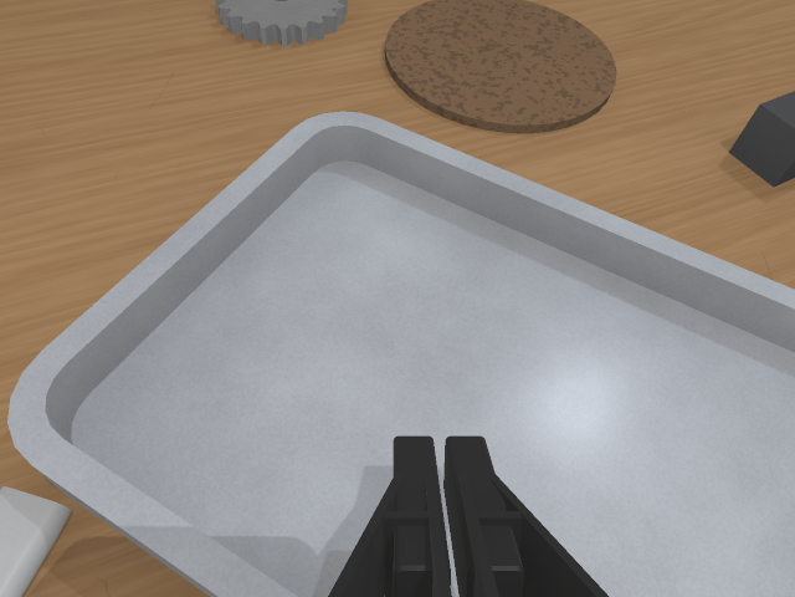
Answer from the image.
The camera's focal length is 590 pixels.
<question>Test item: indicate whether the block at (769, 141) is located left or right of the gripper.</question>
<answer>Hmm, right.</answer>
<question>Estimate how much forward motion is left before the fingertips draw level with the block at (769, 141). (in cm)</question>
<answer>Approx. 11.6 centimetres.</answer>
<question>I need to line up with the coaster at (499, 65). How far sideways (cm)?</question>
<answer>3.7 centimetres right or so.</answer>
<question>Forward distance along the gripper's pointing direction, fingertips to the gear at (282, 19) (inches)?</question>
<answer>The gear at (282, 19): 6.8 inches.</answer>
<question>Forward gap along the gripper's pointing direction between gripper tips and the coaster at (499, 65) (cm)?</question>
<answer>Approx. 16.2 centimetres.</answer>
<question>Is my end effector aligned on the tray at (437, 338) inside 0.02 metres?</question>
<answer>Yes.</answer>
